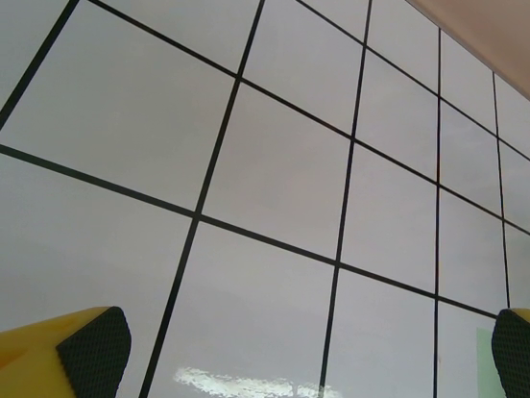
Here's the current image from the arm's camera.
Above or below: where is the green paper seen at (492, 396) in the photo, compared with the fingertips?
Below.
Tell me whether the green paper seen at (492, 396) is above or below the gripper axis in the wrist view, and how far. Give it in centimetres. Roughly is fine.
21 centimetres down.
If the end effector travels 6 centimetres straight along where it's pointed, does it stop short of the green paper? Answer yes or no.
Yes.
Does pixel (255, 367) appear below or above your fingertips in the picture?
Below.
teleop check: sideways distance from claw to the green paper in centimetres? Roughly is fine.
15 centimetres right.
